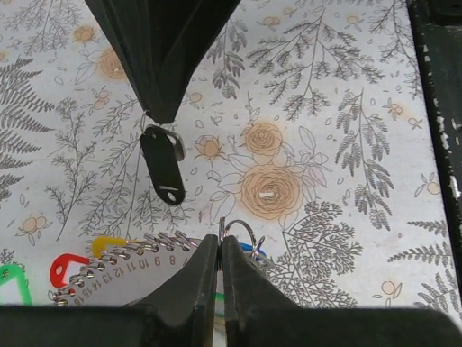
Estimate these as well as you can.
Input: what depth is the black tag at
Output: Maybe 7.3 in.
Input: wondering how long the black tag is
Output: Roughly 1.9 in.
